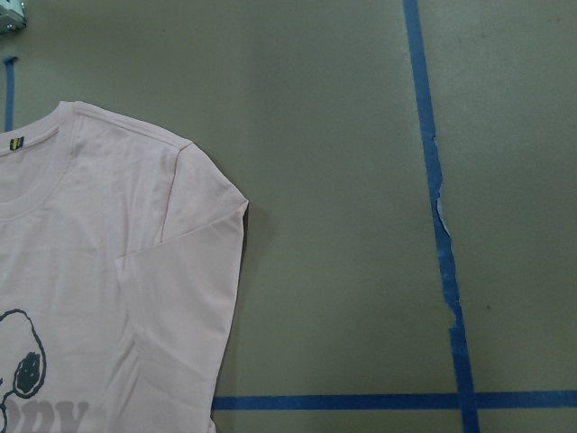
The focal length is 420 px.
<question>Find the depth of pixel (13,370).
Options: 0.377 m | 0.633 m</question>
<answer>0.377 m</answer>
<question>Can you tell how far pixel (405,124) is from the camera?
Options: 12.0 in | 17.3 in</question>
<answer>12.0 in</answer>
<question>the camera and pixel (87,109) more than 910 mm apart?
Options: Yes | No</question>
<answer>No</answer>
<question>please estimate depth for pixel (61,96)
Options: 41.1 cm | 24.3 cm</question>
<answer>41.1 cm</answer>
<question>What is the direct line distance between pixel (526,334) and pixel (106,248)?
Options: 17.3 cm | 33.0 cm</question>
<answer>33.0 cm</answer>
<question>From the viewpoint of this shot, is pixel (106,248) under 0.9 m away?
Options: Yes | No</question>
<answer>Yes</answer>
